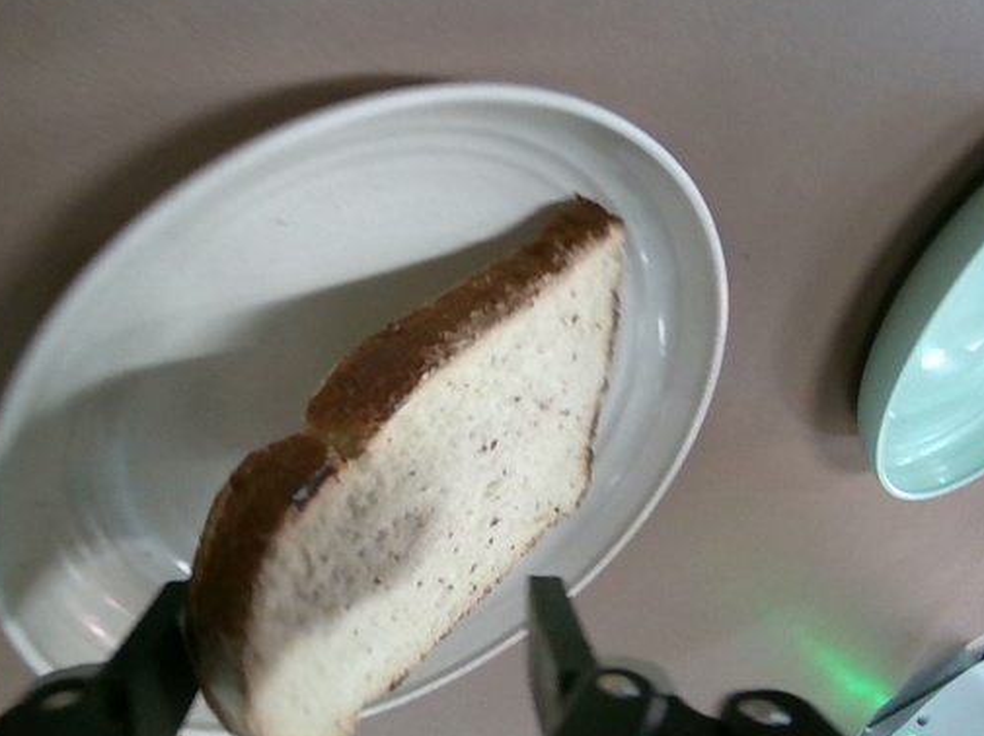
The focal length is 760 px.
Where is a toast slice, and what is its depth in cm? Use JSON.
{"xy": [431, 476], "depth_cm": 16.8}
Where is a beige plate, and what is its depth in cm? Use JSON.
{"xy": [176, 357], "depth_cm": 16.7}
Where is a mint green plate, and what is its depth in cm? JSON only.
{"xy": [953, 367], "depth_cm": 35.8}
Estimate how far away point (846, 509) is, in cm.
40.4
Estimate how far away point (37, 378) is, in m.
0.148
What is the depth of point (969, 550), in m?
0.545
